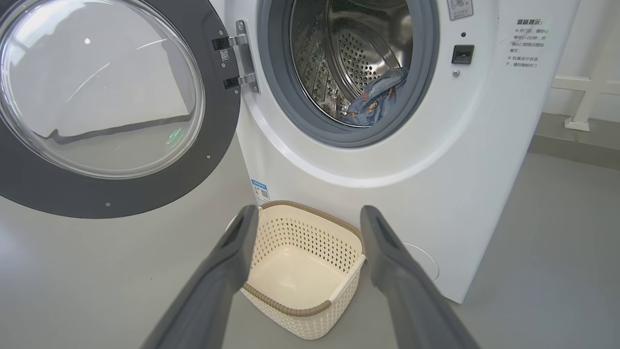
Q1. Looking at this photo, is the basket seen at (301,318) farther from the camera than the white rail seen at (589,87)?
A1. No

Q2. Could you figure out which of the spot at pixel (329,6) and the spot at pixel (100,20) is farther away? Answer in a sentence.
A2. In terms of distance to the camera, between the spot at pixel (329,6) and the spot at pixel (100,20) the larger belongs to the spot at pixel (329,6).

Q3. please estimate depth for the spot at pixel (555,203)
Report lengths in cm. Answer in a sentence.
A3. The depth of the spot at pixel (555,203) is 73.9 cm.

